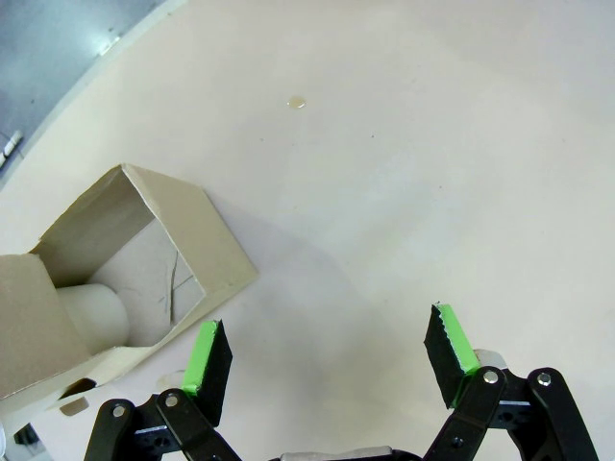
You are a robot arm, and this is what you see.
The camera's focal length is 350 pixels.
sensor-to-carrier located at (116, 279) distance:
26.5 centimetres.
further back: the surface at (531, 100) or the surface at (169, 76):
The surface at (169, 76).
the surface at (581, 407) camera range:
20.0 centimetres.
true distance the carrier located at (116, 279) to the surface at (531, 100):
36.9 centimetres.
